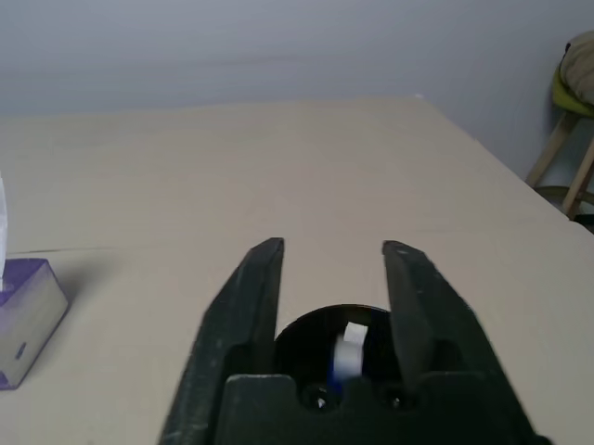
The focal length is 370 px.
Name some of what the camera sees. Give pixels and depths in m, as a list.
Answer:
- pen (350, 348): 0.197 m

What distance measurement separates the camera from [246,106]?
93.1cm

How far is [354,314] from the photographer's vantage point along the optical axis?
0.199 metres

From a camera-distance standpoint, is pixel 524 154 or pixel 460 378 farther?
pixel 524 154

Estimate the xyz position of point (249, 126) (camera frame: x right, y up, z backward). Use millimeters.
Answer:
(-93, 208, -797)

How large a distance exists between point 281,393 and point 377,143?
2.202 ft

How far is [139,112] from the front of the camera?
0.927m

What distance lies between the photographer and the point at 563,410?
0.262 meters

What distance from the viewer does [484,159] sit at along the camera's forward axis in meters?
0.612

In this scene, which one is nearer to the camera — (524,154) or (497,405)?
(497,405)

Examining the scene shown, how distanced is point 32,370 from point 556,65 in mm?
1672

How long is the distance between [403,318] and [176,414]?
0.201ft

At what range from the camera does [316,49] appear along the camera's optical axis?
3.936 feet

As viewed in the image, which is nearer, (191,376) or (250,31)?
(191,376)

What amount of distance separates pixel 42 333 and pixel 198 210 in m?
0.237

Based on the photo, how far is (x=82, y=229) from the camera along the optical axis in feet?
1.592

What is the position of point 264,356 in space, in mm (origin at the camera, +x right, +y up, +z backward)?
(-7, -31, -86)

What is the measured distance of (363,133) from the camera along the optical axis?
730mm
